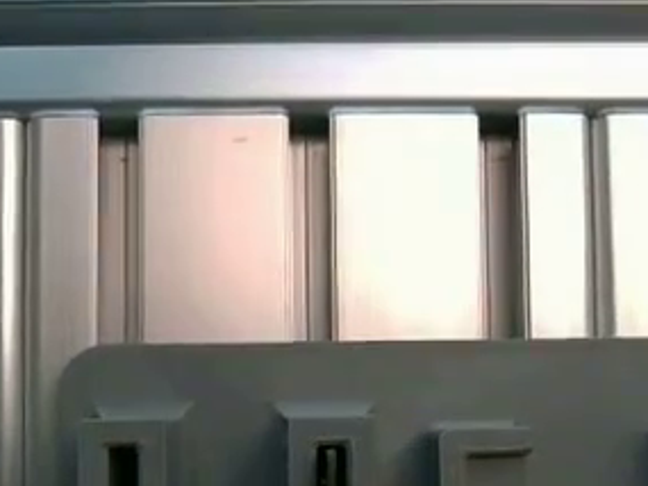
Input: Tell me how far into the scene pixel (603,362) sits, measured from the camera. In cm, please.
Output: 18 cm.
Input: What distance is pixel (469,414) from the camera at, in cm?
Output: 18 cm.
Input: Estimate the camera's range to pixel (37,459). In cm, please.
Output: 18 cm.
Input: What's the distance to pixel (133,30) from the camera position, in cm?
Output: 20 cm.
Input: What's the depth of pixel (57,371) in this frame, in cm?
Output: 18 cm.
